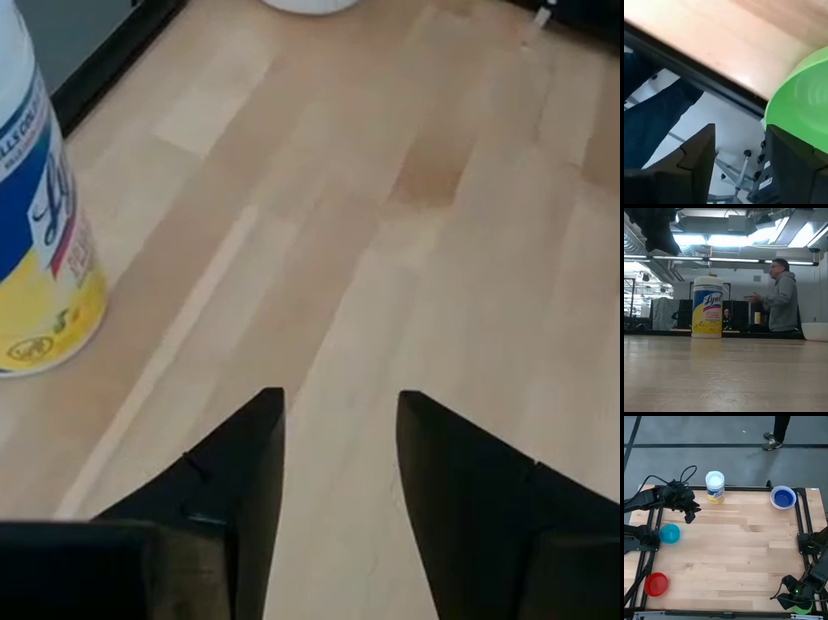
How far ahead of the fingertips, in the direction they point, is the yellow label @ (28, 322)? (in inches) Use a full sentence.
In the pointing direction, the distance still to close between the jaws and the yellow label @ (28, 322) is 6.7 inches.
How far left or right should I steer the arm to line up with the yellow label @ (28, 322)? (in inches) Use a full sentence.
To line the gripper up with the yellow label @ (28, 322), it needs to move 5.7 inches left.
